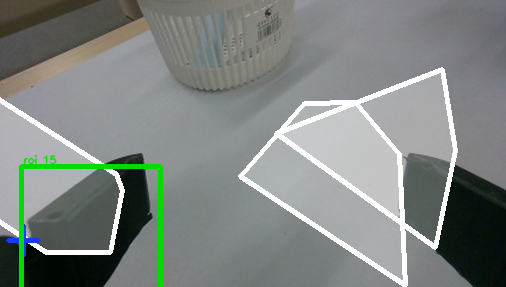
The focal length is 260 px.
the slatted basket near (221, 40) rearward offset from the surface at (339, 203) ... 37 mm
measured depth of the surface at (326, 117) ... 239 mm
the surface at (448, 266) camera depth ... 158 mm
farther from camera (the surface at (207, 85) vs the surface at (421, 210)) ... the surface at (207, 85)
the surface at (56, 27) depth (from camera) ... 1833 mm
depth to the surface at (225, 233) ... 179 mm
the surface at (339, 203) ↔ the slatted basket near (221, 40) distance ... 164 mm
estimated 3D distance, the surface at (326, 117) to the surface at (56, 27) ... 2311 mm
